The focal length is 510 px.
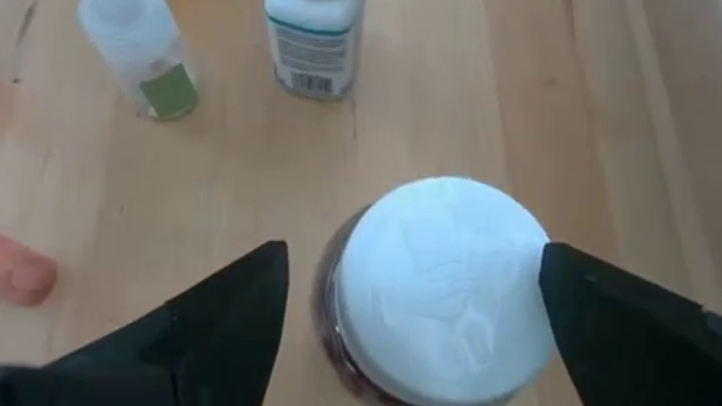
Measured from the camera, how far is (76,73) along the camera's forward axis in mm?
246

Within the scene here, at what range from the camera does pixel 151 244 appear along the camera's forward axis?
21.7 centimetres

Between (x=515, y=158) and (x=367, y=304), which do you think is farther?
(x=515, y=158)

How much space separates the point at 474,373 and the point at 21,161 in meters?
0.22

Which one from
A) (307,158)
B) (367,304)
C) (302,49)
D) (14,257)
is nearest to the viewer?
(367,304)

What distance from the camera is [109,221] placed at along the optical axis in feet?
0.72

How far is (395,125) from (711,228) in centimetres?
15.7

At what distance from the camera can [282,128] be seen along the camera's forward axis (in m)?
0.24

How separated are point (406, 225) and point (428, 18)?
198 mm

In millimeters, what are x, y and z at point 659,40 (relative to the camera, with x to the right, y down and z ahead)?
(167, -91, 276)

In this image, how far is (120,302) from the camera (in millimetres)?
208

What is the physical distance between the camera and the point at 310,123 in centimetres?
24.3

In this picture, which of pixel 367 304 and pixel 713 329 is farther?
pixel 367 304

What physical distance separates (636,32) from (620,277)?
9.60 inches

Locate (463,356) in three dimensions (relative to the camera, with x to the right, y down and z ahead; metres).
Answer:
(0.019, 0.029, 0.097)

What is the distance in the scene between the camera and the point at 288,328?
20.8 cm

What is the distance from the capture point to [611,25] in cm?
27.8

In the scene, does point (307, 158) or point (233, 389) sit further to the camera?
point (307, 158)

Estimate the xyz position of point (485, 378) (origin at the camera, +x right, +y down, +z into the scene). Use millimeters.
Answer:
(24, 33, 97)

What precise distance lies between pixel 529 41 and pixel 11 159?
260mm

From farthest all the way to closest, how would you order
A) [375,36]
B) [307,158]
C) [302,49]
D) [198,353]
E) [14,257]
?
1. [375,36]
2. [307,158]
3. [302,49]
4. [14,257]
5. [198,353]

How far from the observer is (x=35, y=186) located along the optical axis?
0.734ft

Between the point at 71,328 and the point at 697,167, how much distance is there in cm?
29.3
